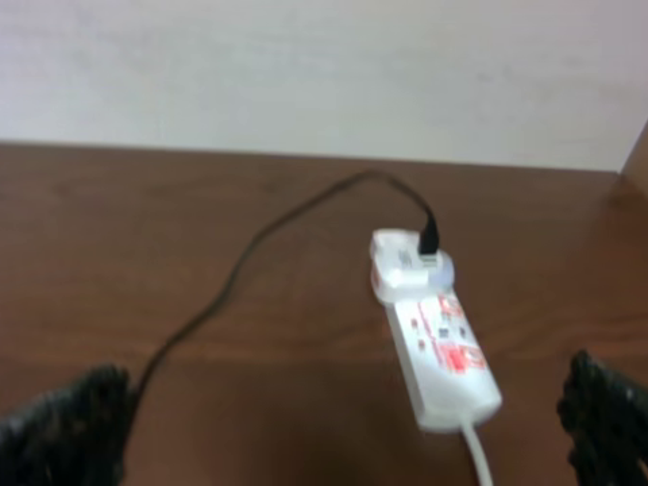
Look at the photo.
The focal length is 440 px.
The gap from the gripper tips to the white adapter seen at (x=454, y=392) is around 9.9 inches.
